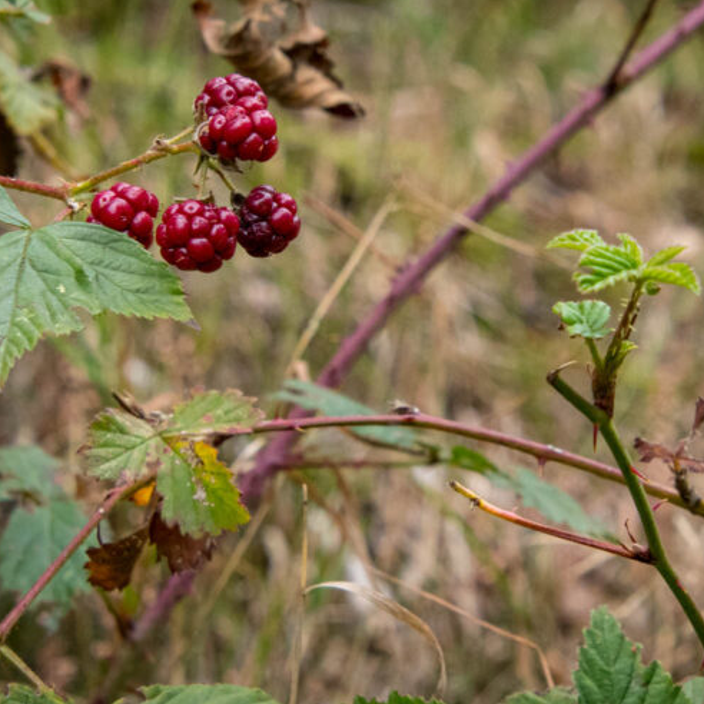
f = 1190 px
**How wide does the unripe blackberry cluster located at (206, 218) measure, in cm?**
3.0 cm, roughly.

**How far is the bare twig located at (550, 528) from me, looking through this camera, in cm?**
Maybe 19.5 cm.

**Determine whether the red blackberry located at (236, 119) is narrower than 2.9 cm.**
yes

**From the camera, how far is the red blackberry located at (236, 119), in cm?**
The red blackberry located at (236, 119) sits about 18.2 cm away.

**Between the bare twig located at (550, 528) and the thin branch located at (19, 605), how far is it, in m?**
The distance is about 0.087 m.

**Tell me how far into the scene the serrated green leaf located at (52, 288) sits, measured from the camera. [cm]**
17.9 cm or so.

